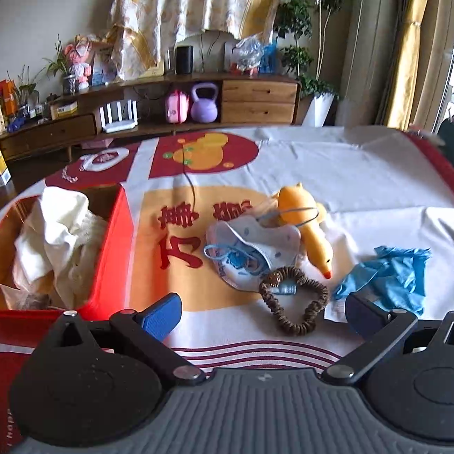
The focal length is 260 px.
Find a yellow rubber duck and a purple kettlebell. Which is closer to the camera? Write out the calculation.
Yellow rubber duck: at (307, 227), depth ≈ 27.5 cm
Purple kettlebell: at (204, 103), depth ≈ 148.5 cm
Compare the depths: 27.5 < 148.5
Closer: yellow rubber duck
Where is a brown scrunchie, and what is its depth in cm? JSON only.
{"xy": [294, 300], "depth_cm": 24.9}
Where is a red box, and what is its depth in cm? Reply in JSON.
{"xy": [109, 251], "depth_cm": 20.6}
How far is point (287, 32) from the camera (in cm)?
138.9
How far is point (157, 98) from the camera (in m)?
1.608
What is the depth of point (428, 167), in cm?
51.4
